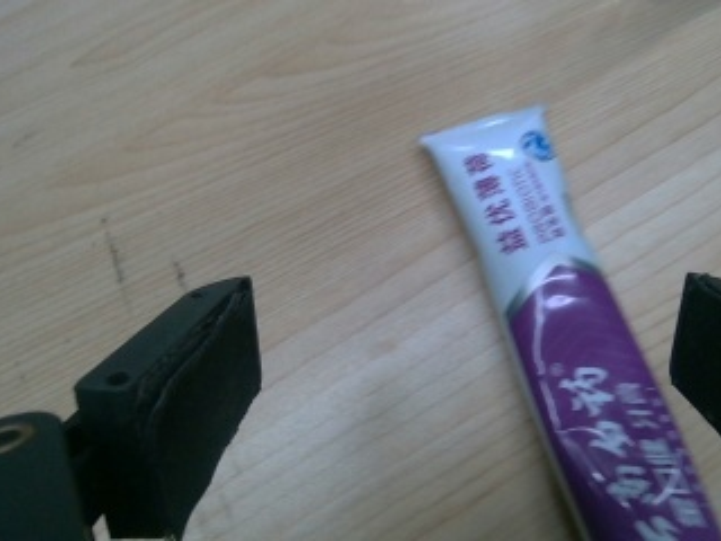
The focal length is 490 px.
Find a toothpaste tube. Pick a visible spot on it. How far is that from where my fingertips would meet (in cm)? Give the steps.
Where the fingertips would meet: at (456, 303), depth ≈ 11.4 cm
Toothpaste tube: at (634, 494), depth ≈ 12.4 cm
Ahead = object depth - fingertip depth = 12.4 - 11.4 = 1.0 cm
Right of the fingertips ≈ 4.6 cm
Down from the fingertips ≈ 5.0 cm
Distance = √(ahead² + right² + down²) = √(1.0² + 4.6² + 5.0²) = 6.9 cm
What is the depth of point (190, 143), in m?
0.195
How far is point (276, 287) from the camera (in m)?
0.173
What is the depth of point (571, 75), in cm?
18.8
